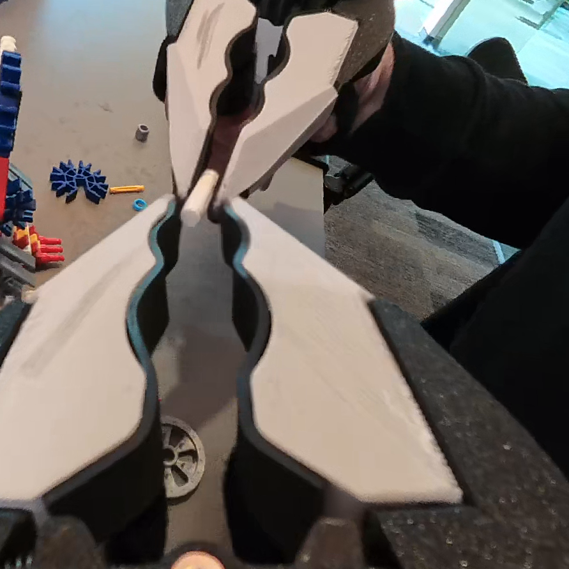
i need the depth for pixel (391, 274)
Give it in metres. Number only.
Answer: 2.141
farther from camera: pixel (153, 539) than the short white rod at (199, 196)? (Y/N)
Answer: Y
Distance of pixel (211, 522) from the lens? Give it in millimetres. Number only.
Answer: 245
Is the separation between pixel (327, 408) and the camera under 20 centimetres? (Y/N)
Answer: Y
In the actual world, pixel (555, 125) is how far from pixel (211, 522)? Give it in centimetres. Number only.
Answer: 32.8
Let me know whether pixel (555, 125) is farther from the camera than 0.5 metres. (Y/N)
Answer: N
